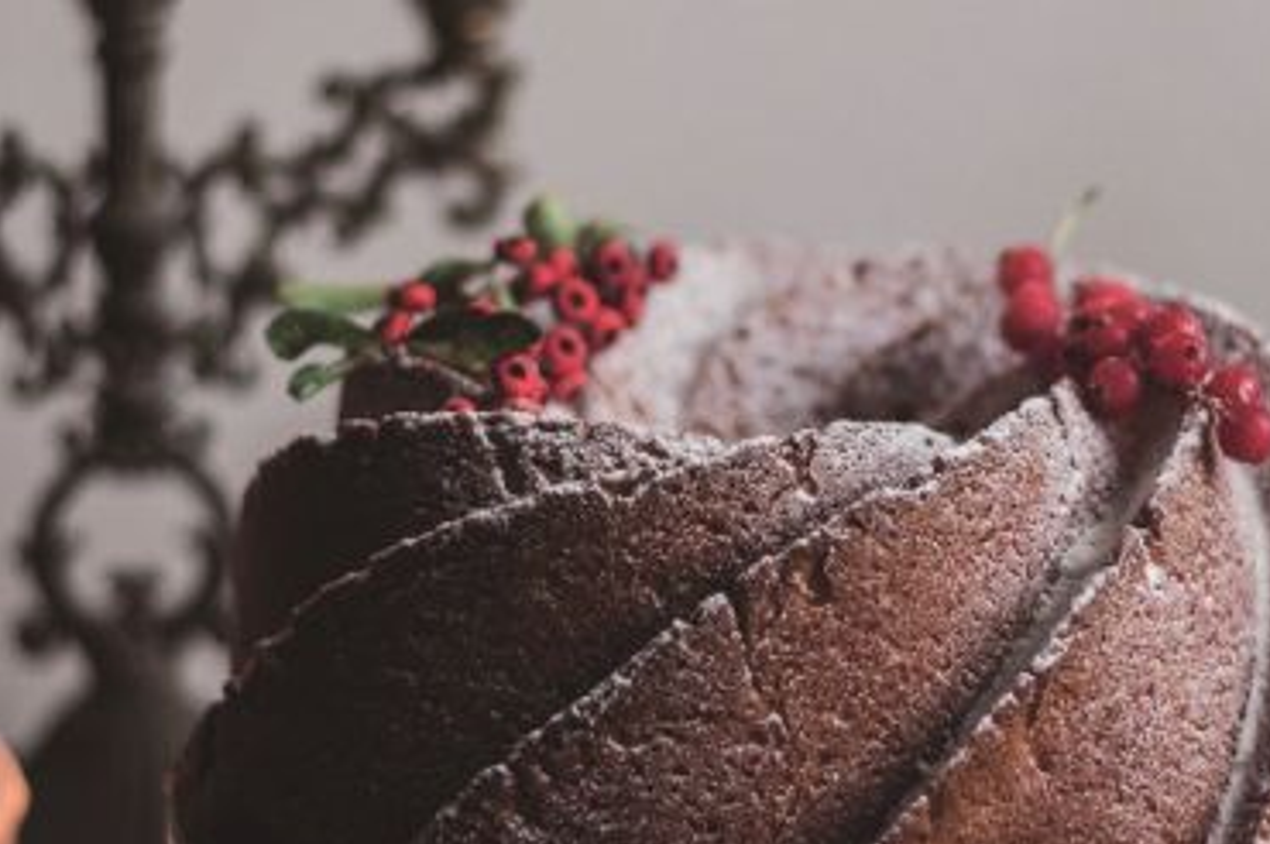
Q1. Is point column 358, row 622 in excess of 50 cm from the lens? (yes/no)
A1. Yes.

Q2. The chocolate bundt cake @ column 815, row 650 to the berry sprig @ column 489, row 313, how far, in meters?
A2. 0.122 m.

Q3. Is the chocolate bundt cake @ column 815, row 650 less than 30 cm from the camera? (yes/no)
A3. No.

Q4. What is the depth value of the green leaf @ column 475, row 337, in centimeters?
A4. 90.7 cm.

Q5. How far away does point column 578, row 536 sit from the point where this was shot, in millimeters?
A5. 835 mm.

